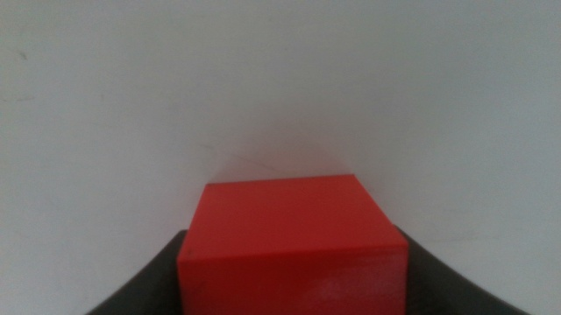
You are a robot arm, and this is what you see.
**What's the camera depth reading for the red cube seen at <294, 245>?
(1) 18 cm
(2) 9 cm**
(2) 9 cm

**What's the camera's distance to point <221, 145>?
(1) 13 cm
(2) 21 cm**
(1) 13 cm

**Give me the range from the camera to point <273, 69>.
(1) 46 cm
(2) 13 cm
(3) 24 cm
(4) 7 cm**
(2) 13 cm

